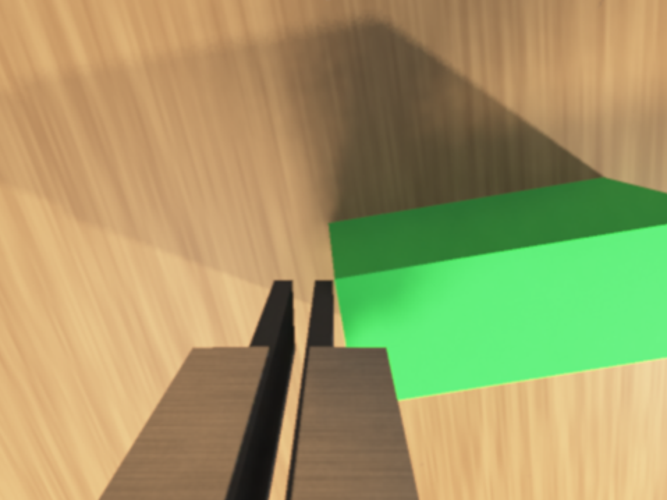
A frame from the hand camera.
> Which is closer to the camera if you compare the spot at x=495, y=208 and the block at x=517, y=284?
block at x=517, y=284
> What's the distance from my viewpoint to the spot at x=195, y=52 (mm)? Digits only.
149
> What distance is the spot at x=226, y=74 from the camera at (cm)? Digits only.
15.2
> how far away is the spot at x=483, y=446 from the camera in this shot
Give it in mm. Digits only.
207
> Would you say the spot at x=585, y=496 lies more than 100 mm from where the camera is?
Yep.
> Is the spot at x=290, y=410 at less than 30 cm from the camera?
Yep.
